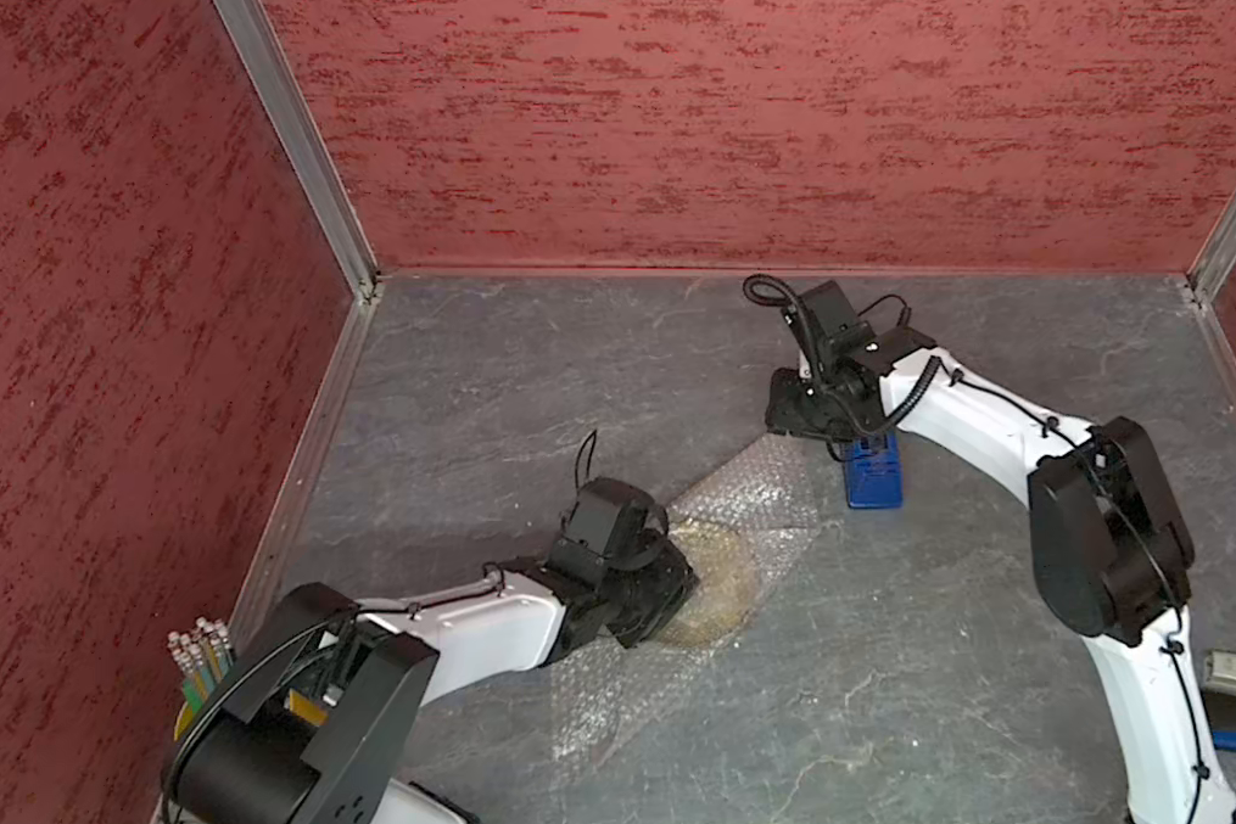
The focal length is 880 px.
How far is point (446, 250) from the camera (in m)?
1.24
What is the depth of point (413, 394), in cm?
110.6
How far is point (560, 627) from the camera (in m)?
0.66
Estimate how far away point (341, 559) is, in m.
0.97
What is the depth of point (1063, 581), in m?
0.60
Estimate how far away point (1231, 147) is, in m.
1.11
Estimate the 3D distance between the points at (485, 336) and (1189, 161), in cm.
93.8
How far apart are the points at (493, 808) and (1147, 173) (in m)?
1.05
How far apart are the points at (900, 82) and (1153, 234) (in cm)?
45.7
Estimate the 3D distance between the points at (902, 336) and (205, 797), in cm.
57.7
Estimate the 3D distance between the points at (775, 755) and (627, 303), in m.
0.61
